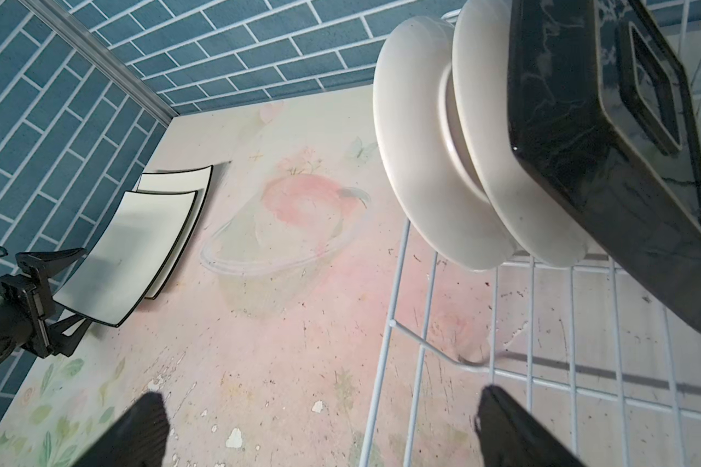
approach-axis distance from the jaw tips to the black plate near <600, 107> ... 10.0 centimetres
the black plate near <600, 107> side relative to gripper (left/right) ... right
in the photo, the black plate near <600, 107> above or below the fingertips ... above
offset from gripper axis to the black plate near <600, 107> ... 12.6 centimetres right / 4.7 centimetres up
